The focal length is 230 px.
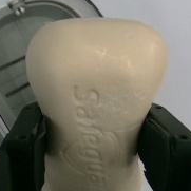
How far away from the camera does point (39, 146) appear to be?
0.08m

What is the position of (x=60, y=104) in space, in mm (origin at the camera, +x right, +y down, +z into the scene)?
(-12, 3, 78)

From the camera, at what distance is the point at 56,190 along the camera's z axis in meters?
0.09

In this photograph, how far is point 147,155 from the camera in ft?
0.29

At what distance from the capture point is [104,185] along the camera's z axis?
0.291 ft

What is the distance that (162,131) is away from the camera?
0.260ft

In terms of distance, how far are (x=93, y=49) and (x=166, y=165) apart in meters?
0.04

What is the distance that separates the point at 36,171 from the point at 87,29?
0.05 m

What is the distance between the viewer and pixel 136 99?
0.08m

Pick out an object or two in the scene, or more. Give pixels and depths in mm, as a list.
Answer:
- soap dish (2, 70): 136 mm

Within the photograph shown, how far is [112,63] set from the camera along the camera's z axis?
0.07 m

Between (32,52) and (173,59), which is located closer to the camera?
(32,52)

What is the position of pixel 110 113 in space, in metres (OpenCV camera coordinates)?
(0.005, 0.006, 0.079)

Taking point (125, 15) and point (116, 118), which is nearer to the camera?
point (116, 118)

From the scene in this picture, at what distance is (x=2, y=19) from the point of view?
0.432ft

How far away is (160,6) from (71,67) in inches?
7.15

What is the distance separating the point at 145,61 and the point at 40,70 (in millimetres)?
34
